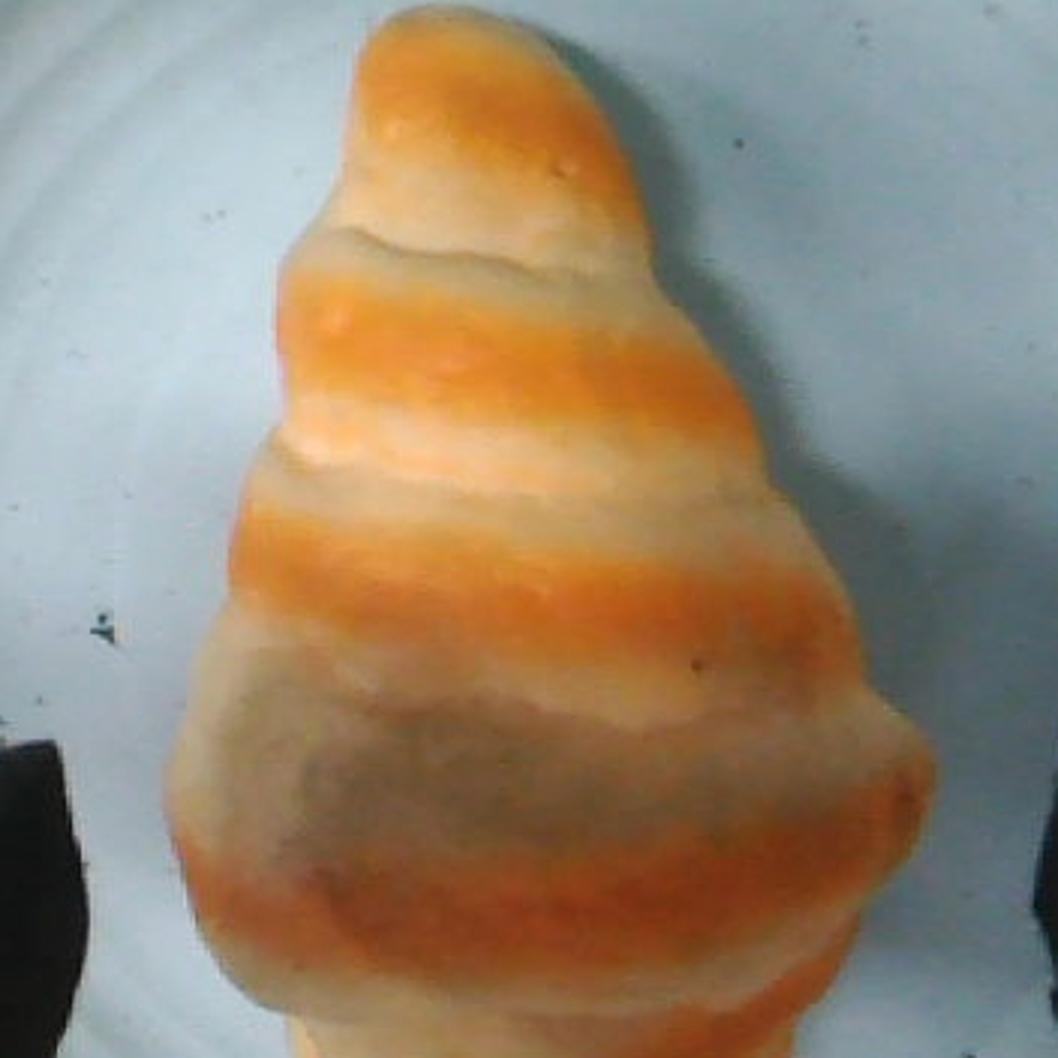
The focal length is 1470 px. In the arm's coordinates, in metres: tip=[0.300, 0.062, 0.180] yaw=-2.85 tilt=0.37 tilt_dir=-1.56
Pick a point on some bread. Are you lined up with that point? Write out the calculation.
Bread: at (548, 788)
Where the gripper would land: (557, 764)
Offset right in the picture ≈ -0.001 m
Offset up in the picture ≈ -0.002 m
Picture right, in the arm's axes = (cos(yaw), sin(yaw)) = (cos(-2.85), sin(-2.85)) = (-0.958, -0.287)
Picture up, in the arm's axes = (-sin(yaw), cos(yaw)) = (0.287, -0.958)
Move = offset right × picture right + offset up × picture up = -0.001 × (-0.958, -0.287) + (-0.002) × (0.287, -0.958) = (0.000, 0.002) m
Target = tip + move = (0.300, 0.062) + (0.000, 0.002) = (0.300, 0.064) m
Distance to move = √(0.000² + 0.002²) = 0.002 m
Lined up (within 0.02 m)? 0.002 < 0.02, so yes
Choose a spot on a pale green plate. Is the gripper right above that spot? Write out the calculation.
Pale green plate: at (1023, 247)
Where the gripper would land: (557, 764)
Offset right in the picture ≈ 0.067 m
Offset up in the picture ≈ 0.056 m
Picture right, in the arm's axes = (cos(yaw), sin(yaw)) = (cos(-2.85), sin(-2.85)) = (-0.958, -0.287)
Picture up, in the arm's axes = (-sin(yaw), cos(yaw)) = (0.287, -0.958)
Move = offset right × picture right + offset up × picture up = 0.067 × (-0.958, -0.287) + 0.056 × (0.287, -0.958) = (-0.048, -0.073) m
Target = tip + move = (0.300, 0.062) + (-0.048, -0.073) = (0.252, -0.011) m
Distance to move = √((-0.048)² + (-0.073)²) = 0.087 m
Lined up (within 0.02 m)? 0.087 ≥ 0.02, so no
